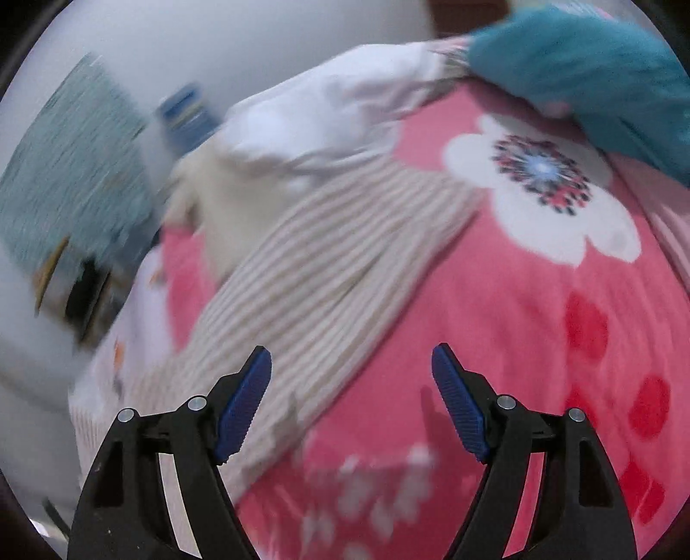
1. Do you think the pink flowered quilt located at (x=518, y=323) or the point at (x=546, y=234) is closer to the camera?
the pink flowered quilt located at (x=518, y=323)
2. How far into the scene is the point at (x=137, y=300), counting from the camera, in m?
0.360 m
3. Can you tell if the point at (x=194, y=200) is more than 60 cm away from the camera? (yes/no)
no
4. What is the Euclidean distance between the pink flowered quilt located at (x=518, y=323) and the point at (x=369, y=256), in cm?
10.6 cm
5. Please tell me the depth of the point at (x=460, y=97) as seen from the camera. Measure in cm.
31.0 cm
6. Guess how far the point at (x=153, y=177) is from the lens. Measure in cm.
116.1 cm
